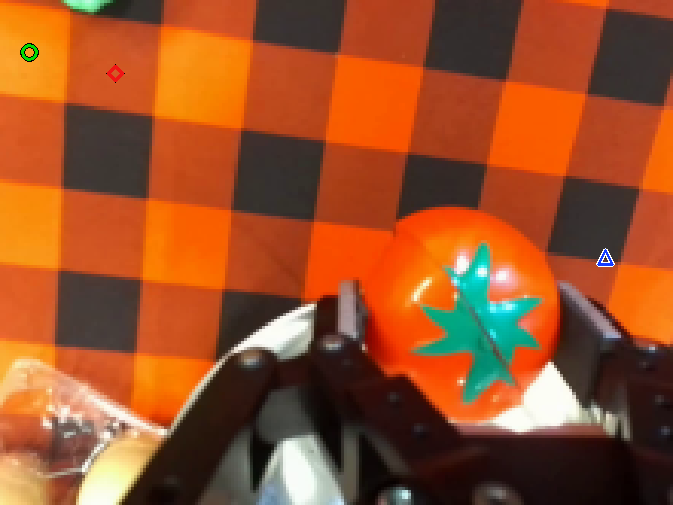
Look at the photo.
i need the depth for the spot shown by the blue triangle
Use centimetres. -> 26.9
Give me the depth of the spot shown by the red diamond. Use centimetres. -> 24.7
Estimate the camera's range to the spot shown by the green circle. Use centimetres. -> 24.4
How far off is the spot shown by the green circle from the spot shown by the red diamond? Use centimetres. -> 3.9
